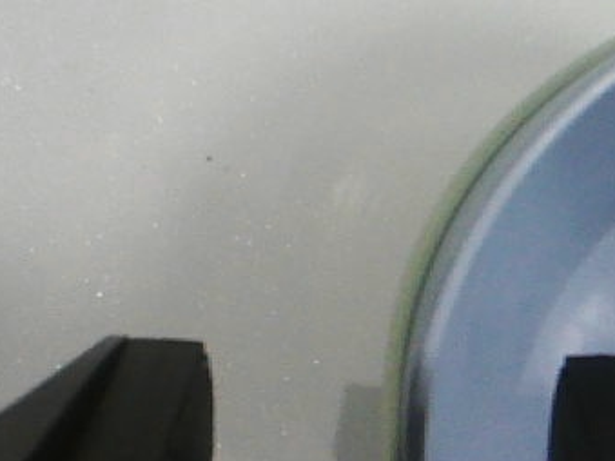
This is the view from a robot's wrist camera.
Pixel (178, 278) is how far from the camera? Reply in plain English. Approximately 19.4 centimetres.
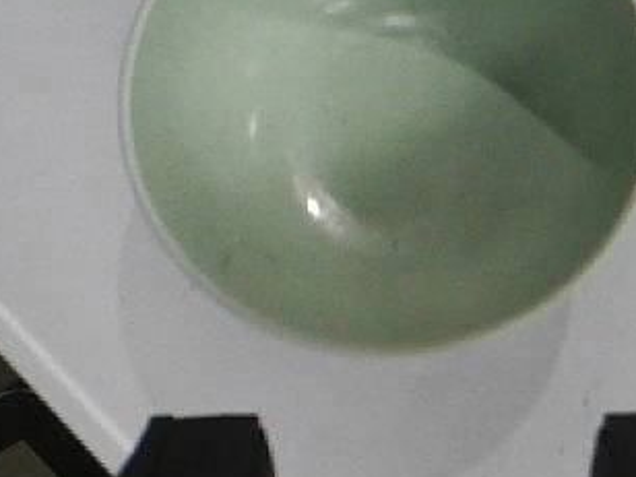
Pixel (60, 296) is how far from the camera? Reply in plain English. Approximately 31.7 centimetres.
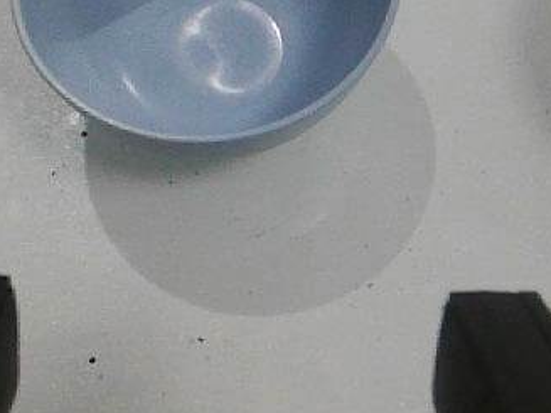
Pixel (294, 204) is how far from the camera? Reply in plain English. Approximately 31.2 centimetres.
